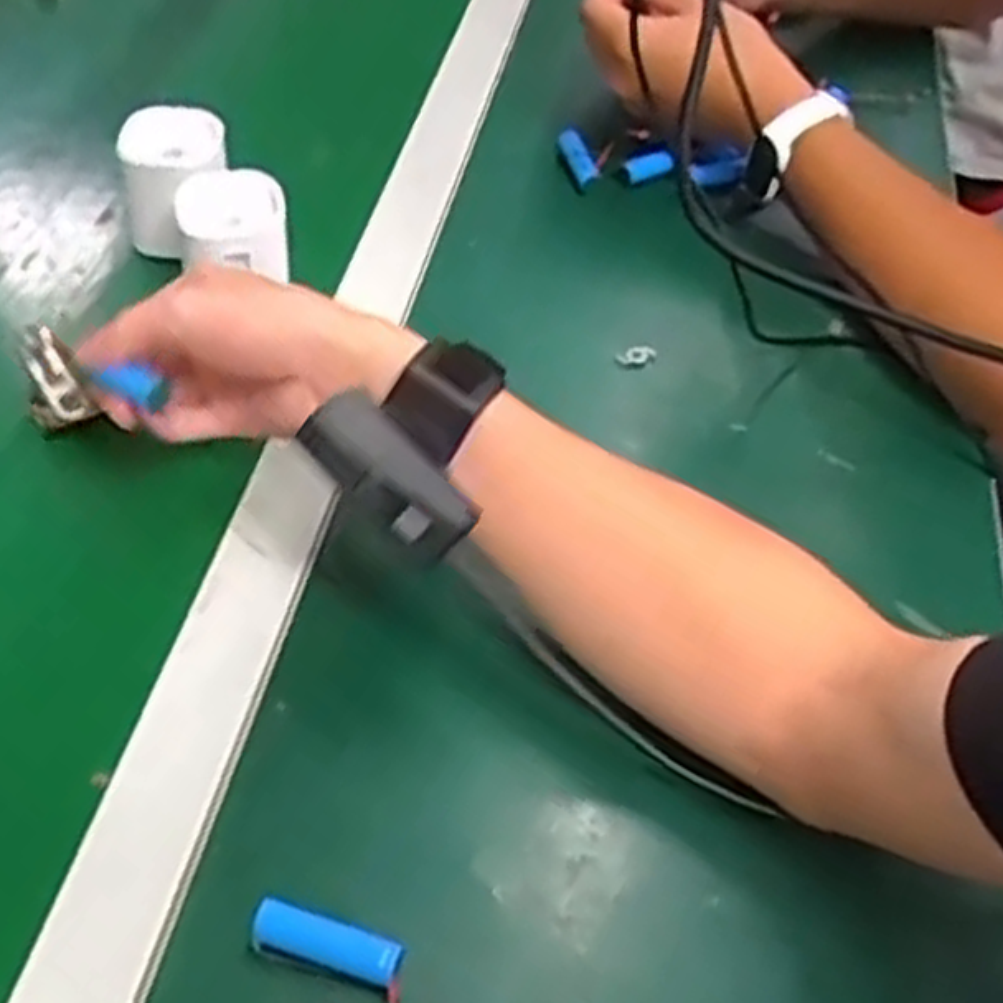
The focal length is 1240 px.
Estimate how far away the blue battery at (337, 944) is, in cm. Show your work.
Edges: (252, 919), (400, 970)
Actual size ≈ 5.2 cm
Apparent size = √((400 - 252)² + (970 - 919)²) = 157 px
Distance = focal length × actual size / apparent size = 1240 × 5.2 / 157 = 41.1 cm
